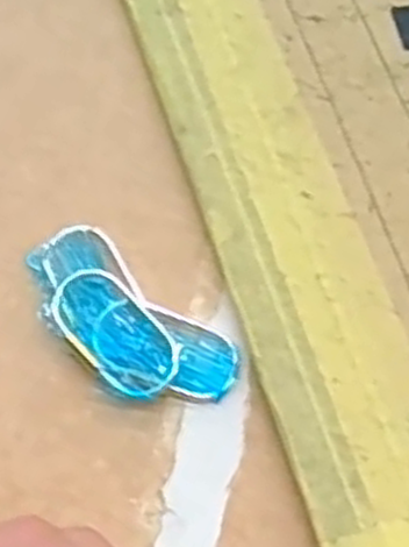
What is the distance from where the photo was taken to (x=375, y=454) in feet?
1.109

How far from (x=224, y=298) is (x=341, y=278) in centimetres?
4.8

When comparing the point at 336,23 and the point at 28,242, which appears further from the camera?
the point at 336,23

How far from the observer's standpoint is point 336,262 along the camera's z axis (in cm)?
37.0

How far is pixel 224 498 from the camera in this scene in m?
0.338

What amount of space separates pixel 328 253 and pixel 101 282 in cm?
9.3

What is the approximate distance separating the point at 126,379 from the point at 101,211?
0.077m

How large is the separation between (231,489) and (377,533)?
55 mm

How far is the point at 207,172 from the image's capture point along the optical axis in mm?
384

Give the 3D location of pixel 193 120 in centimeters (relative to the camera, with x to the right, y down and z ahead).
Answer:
(-0.5, -6.7, 39.4)

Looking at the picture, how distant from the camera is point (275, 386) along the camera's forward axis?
348 millimetres

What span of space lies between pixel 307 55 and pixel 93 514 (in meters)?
0.221

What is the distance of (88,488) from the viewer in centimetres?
33.7

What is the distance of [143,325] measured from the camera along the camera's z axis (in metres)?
0.354

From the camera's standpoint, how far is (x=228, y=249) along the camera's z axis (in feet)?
1.226

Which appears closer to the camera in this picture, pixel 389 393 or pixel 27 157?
pixel 389 393

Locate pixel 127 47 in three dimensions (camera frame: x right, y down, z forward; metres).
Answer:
(-0.035, -0.103, 0.410)

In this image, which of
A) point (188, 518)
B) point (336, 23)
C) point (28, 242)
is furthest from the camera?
point (336, 23)

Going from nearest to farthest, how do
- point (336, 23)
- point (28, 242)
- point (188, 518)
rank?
1. point (188, 518)
2. point (28, 242)
3. point (336, 23)

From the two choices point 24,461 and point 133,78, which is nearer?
point 24,461

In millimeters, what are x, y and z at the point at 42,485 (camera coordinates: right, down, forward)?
(-61, 80, 336)

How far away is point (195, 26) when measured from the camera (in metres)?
0.414

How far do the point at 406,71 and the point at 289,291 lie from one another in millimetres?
121
